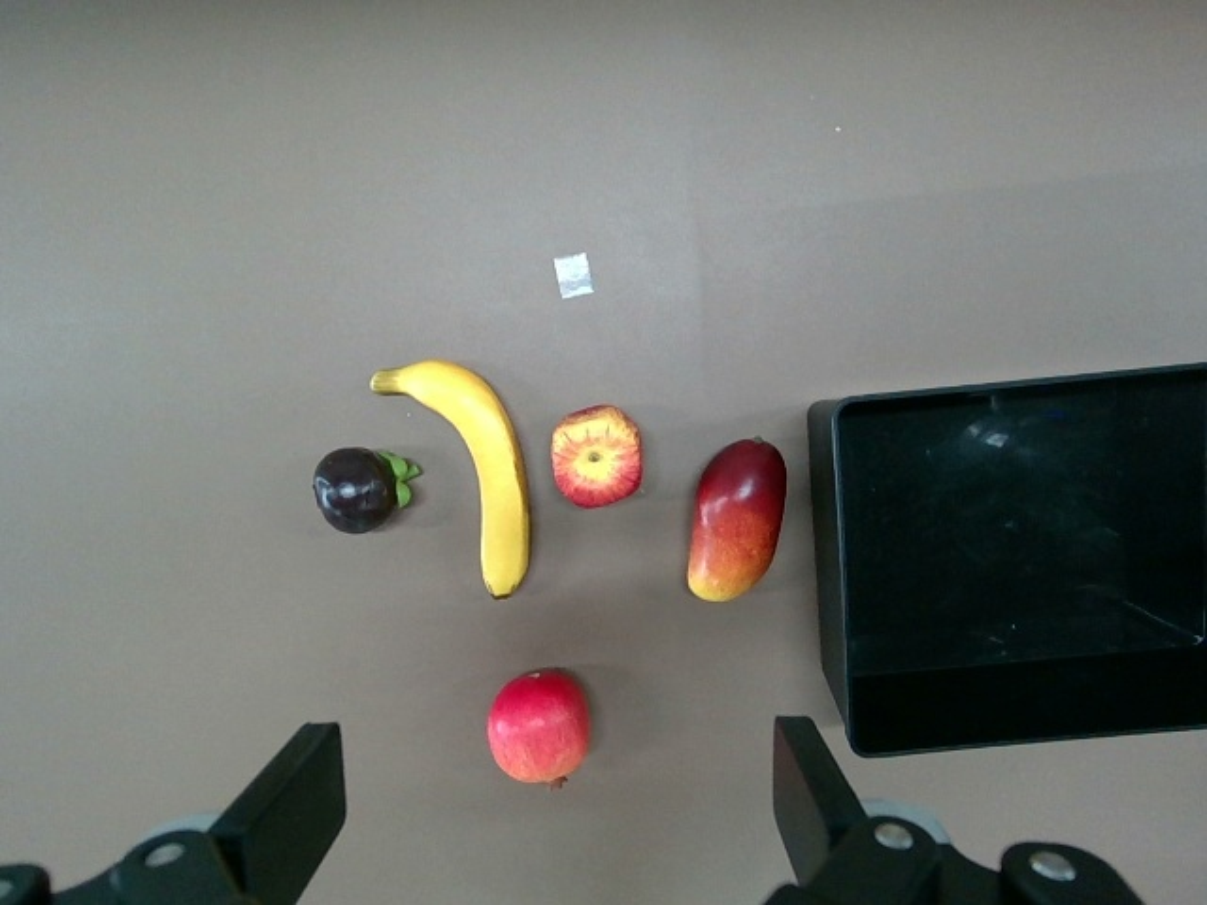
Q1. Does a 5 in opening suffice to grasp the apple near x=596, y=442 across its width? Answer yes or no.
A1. Yes.

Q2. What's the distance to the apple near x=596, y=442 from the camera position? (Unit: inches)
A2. 19.4

